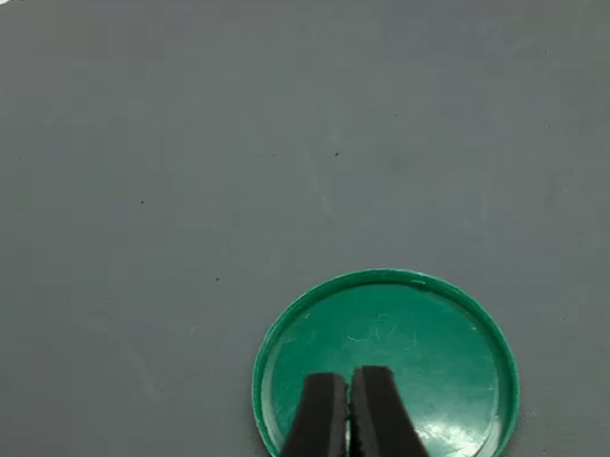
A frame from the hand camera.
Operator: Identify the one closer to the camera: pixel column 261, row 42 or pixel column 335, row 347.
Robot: pixel column 335, row 347
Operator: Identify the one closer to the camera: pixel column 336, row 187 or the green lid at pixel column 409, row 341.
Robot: the green lid at pixel column 409, row 341
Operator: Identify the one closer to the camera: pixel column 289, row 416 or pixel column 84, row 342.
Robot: pixel column 289, row 416
